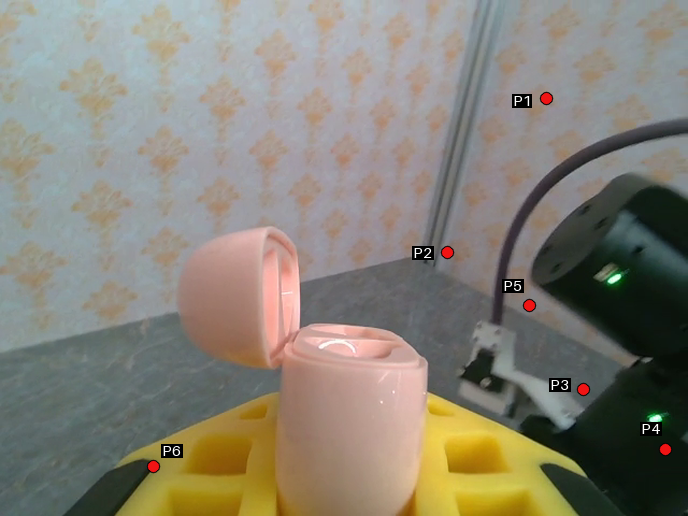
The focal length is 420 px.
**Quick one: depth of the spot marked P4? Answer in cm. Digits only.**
18.8

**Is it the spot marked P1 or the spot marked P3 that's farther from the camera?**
spot marked P1

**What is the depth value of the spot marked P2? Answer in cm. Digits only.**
91.2

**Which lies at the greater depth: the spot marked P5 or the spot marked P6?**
spot marked P5

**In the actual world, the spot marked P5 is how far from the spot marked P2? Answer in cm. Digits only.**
20.2

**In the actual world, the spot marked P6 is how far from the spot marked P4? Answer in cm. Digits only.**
22.1

